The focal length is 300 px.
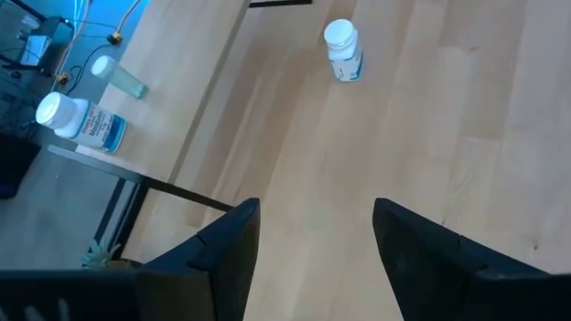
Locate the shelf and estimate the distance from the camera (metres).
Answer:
(131, 176), 0.317 metres

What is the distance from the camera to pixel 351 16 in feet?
1.624

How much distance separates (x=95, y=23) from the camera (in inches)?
110.58

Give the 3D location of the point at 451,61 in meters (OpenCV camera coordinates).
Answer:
(0.227, -0.135, 0.400)

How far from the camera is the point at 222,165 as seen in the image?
502mm

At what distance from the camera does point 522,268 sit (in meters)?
0.060

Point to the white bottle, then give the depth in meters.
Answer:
(81, 120), 0.345 meters

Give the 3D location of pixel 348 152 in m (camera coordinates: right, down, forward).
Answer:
(0.089, -0.012, 0.419)

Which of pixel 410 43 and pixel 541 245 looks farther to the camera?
pixel 410 43

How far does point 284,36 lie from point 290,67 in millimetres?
74

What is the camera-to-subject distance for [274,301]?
39.2cm

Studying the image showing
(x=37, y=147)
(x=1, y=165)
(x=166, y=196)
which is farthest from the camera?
(x=37, y=147)

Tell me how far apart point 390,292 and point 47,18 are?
410.0 centimetres

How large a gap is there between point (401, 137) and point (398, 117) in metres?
0.030

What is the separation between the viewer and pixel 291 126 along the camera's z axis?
471 mm

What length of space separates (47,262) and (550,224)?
8.304ft

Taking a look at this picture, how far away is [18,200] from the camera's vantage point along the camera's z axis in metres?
2.317

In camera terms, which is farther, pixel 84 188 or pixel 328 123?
pixel 84 188

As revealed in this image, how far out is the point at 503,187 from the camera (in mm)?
328
